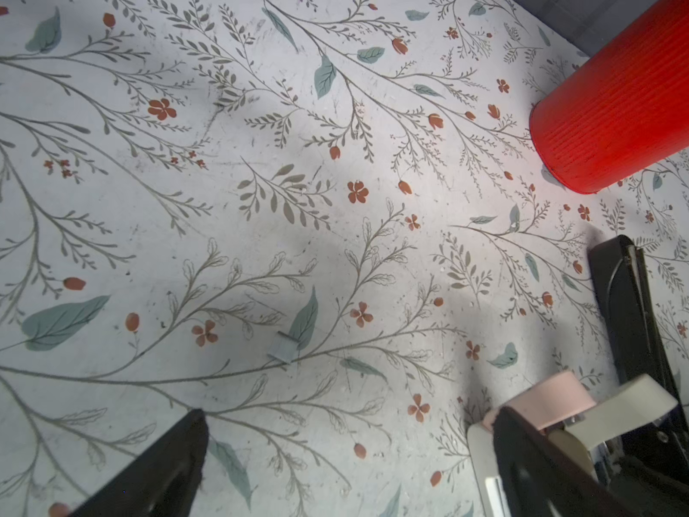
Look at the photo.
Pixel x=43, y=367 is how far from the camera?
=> 130 mm
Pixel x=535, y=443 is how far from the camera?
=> 75 mm
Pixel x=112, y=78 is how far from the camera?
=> 173 mm
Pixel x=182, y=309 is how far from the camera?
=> 152 mm
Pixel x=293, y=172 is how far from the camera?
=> 193 mm
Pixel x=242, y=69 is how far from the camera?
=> 202 mm
